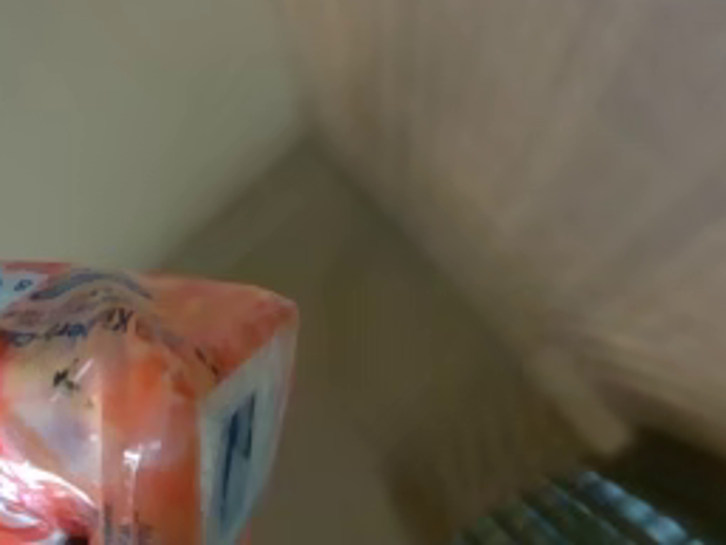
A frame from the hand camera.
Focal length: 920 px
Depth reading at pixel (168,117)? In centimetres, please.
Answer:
About 57.2 cm from the camera.
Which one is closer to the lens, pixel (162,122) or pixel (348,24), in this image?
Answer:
Pretty sure it's pixel (348,24).
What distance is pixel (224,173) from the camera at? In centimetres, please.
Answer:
About 75.5 cm from the camera.
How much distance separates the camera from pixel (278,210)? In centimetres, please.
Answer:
Looks like 86.5 cm.
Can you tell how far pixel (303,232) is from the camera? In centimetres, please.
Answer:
87.0 cm or so.
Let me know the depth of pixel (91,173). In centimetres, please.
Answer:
54.8 cm.
